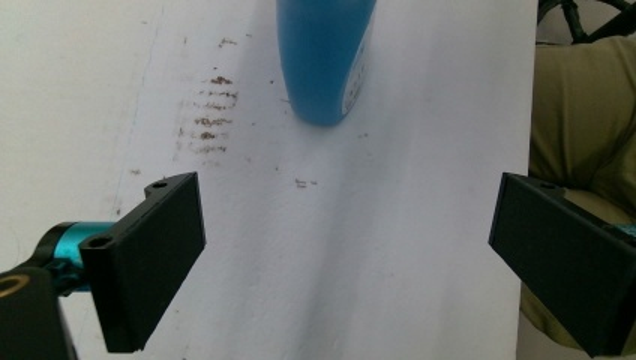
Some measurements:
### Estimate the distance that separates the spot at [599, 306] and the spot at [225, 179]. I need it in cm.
21.9 cm

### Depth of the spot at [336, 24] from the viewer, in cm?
15.2 cm

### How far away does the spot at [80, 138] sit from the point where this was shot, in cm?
25.2 cm

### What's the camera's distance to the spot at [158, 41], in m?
0.262 m

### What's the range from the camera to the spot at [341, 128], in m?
0.246 m

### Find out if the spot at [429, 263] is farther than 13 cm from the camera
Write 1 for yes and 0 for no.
1

